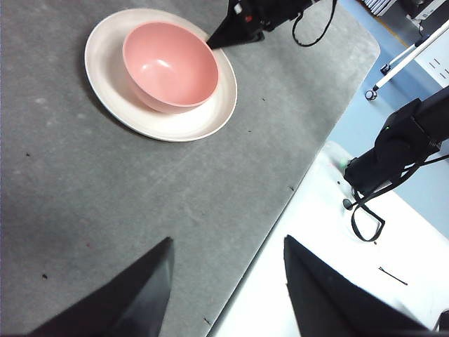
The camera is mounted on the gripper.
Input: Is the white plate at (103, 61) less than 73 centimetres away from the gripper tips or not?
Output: Yep.
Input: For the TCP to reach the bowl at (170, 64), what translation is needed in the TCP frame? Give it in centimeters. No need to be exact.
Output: 8 left, 5 up, 37 forward
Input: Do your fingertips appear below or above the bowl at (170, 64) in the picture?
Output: Below.
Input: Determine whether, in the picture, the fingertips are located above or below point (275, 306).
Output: Above.
